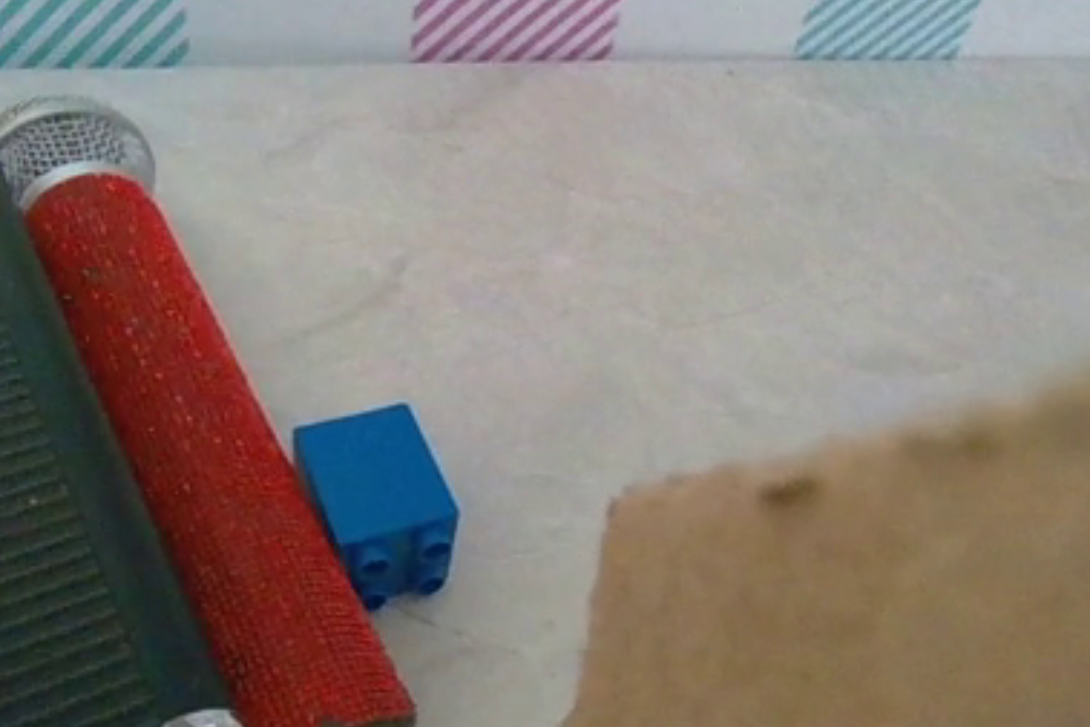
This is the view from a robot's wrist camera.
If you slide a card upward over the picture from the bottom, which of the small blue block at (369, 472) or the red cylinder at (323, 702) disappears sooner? the red cylinder
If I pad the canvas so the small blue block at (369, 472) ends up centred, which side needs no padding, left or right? right
